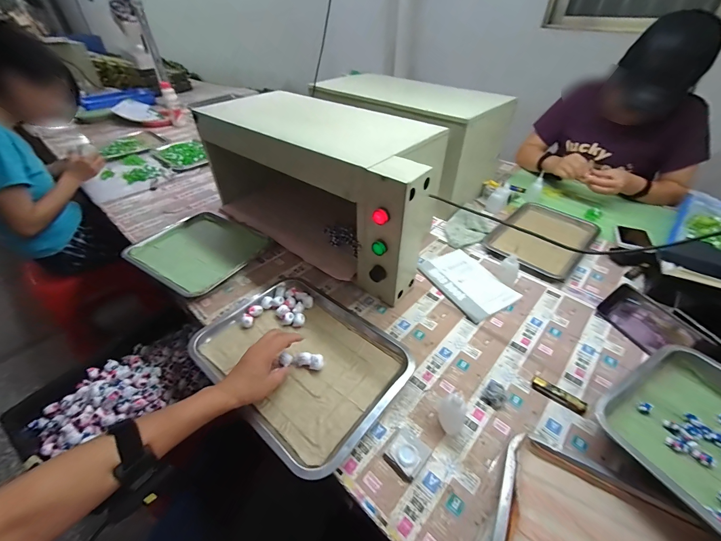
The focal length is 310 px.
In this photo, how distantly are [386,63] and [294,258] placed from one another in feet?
6.50

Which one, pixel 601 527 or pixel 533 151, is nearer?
pixel 601 527

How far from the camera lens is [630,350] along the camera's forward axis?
1.855 feet

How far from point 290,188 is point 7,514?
2.309 ft

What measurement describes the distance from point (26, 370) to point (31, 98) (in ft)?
3.49

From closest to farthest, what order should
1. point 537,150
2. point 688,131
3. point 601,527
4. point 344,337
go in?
point 601,527 < point 344,337 < point 688,131 < point 537,150

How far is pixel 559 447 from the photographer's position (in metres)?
0.43

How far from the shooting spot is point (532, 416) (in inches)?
18.99

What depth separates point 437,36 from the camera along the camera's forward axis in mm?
1932

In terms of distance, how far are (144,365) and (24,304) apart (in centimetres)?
114.0

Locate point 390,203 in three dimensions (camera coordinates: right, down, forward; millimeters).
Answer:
(48, -109, 500)

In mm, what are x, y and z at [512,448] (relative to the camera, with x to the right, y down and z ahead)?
(212, 247, 430)

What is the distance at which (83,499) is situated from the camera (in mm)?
300

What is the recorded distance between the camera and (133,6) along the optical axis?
1.47 m

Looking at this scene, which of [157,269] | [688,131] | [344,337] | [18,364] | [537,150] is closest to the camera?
[344,337]

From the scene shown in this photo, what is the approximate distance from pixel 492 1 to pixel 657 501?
91.19 inches

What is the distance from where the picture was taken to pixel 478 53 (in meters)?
1.90

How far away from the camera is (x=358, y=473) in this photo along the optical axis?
0.42 meters

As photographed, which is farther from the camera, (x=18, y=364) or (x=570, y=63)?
(x=570, y=63)

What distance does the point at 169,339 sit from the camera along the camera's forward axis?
2.718 ft

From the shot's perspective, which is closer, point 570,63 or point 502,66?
point 570,63

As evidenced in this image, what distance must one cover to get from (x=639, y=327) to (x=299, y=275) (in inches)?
26.66

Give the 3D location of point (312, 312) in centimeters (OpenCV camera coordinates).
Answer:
(-9.6, 8.5, 62.0)
